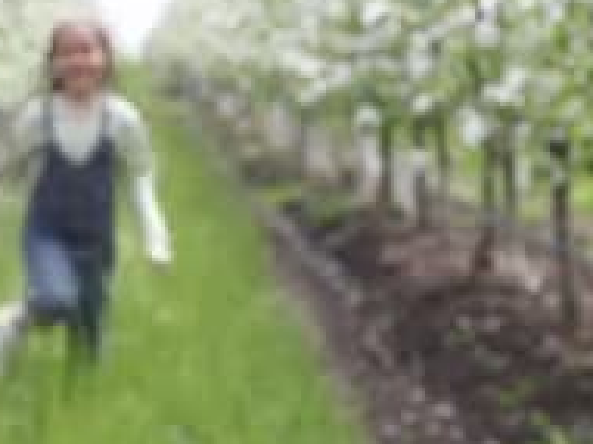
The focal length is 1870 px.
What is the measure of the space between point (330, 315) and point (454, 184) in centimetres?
1037

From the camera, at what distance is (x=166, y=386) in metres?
8.25

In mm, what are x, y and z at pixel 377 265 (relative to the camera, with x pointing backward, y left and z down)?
(-14231, -607, 327)

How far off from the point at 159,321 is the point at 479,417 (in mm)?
2015

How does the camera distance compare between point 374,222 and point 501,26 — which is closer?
point 501,26

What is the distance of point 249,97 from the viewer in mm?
27971

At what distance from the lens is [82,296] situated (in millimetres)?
8306

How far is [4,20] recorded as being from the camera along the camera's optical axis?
2586 cm

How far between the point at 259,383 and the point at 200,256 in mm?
4949

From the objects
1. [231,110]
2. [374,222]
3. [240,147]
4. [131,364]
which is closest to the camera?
[131,364]

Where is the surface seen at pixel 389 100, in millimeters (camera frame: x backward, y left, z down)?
(-13334, -659, -860)

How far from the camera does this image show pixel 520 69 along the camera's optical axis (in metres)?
9.08

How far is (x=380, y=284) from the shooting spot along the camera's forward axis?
531 inches

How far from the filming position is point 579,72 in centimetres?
776

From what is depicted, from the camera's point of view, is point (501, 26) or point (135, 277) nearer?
point (501, 26)

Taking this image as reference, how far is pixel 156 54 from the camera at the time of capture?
3061 inches

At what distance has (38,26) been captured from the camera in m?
37.2

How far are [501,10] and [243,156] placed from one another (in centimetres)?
1916

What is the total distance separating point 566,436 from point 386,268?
5682mm

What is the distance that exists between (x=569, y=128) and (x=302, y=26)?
30.0ft

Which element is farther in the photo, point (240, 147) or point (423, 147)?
point (240, 147)

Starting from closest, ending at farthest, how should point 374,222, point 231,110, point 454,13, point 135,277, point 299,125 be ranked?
point 454,13 < point 135,277 < point 374,222 < point 299,125 < point 231,110

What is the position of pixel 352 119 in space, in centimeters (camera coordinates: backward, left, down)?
(-1634, -48, -89)
